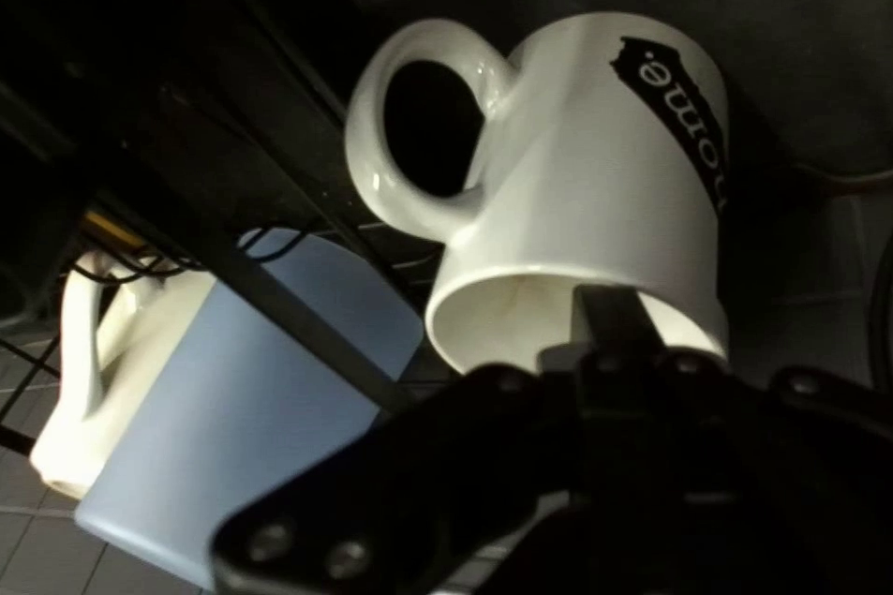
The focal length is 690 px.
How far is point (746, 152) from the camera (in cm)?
26.1
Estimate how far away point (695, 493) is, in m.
0.098
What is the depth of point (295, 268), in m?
0.264
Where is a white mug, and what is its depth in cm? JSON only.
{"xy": [587, 204], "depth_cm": 17.4}
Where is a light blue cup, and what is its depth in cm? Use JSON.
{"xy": [246, 413], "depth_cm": 24.4}
